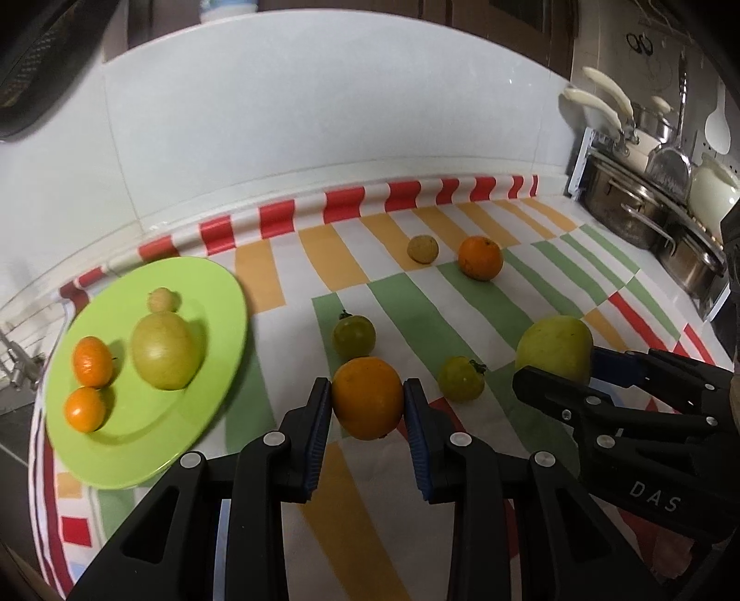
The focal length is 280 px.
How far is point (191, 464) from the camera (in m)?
0.060
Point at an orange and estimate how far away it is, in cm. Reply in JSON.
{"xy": [368, 398], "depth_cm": 10.5}
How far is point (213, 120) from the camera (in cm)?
19.4
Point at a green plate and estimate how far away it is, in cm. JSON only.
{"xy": [139, 444], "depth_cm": 12.1}
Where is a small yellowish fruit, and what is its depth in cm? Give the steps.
Location: (422, 248)
Opposite edges: (406, 249), (439, 249)
Apparent size = 439 - 406 = 33 px
True size ~ 3.0 cm
Depth = focal length * true size / apparent size = 280 * 3.0 / 33 = 25.5 cm
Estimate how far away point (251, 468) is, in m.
0.062
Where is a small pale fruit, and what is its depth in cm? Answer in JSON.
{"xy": [162, 301], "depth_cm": 18.9}
